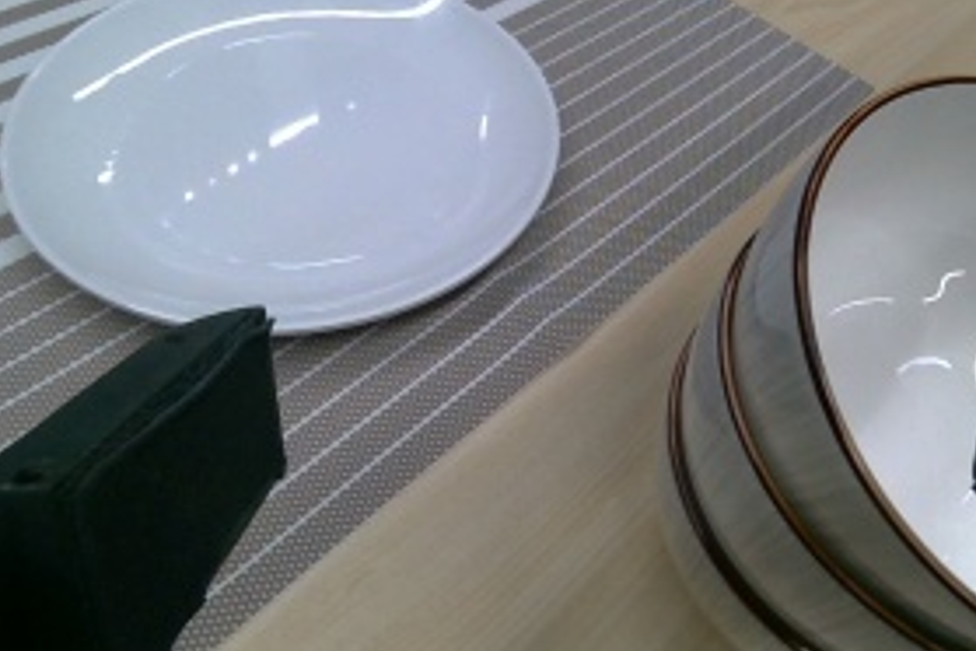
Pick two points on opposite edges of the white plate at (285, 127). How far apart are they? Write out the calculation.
True size ≈ 19.9 cm
Edges: (1, 148), (557, 148)
Size in the image = 557 - 1 = 556 px
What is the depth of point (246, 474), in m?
0.08
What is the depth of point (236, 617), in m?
0.20
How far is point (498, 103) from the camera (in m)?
0.32
